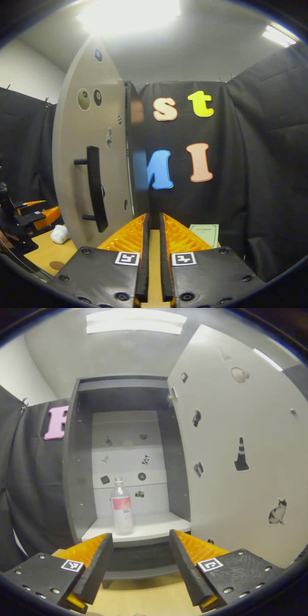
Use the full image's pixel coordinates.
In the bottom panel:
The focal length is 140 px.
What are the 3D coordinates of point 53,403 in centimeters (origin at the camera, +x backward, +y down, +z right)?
(-93.4, -65.7, -94.5)

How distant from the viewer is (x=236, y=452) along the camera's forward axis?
0.728ft

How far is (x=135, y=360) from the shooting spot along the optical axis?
172.5 centimetres

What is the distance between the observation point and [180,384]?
38.7cm

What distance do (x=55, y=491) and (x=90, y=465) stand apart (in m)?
0.44

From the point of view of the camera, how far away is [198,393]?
30.4cm

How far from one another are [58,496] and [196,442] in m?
0.92

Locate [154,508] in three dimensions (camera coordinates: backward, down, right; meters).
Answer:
(-0.660, 0.265, 0.007)

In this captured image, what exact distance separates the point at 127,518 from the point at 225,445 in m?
0.35

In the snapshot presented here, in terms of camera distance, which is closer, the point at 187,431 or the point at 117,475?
the point at 187,431

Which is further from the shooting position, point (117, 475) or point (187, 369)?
point (117, 475)

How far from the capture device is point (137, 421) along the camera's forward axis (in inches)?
29.54

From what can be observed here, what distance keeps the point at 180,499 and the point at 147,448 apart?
35.0 cm

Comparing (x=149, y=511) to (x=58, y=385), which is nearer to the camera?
(x=149, y=511)

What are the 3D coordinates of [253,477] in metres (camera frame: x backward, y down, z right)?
(-0.183, 0.027, 0.167)

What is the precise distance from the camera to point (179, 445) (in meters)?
0.51

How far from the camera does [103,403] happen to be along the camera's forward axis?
23.07 inches

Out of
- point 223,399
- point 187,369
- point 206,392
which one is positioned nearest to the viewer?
point 223,399

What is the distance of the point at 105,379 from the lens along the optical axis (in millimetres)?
456

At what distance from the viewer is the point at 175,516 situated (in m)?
0.55

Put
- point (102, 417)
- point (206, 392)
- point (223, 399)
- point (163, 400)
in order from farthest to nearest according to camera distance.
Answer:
point (102, 417) > point (163, 400) > point (206, 392) > point (223, 399)

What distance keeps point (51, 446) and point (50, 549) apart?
944 millimetres

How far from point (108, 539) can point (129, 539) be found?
29.3 centimetres
